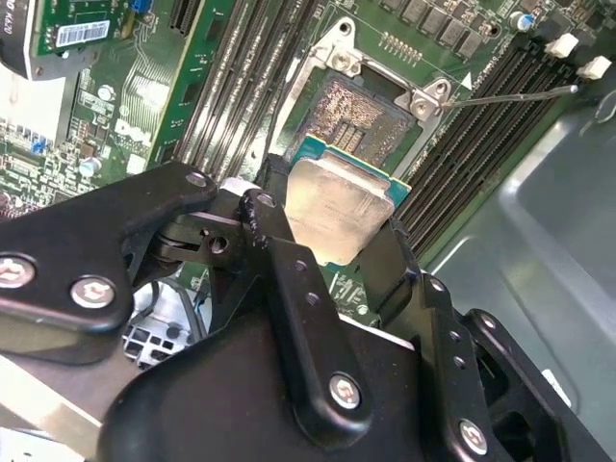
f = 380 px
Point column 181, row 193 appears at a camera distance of 3.7 inches.
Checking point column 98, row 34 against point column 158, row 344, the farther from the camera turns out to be point column 158, row 344.
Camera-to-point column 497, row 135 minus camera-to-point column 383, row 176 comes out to 2.3 inches.
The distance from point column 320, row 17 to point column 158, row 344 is 9.9 inches.
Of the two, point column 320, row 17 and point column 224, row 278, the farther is point column 320, row 17.
